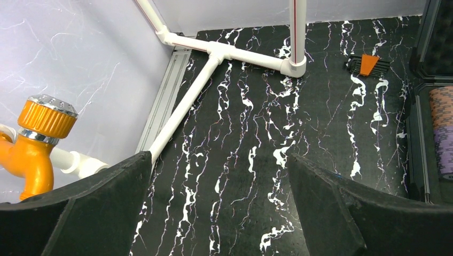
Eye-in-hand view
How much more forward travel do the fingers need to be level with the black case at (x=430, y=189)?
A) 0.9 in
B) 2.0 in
B)
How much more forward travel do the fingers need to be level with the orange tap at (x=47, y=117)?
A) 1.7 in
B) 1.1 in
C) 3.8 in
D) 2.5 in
A)
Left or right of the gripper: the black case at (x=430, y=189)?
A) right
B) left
A)
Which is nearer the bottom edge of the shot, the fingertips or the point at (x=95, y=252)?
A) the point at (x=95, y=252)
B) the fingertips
A)
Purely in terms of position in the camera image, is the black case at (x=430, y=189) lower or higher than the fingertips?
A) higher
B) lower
B)
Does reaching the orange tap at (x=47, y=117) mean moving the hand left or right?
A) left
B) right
A)
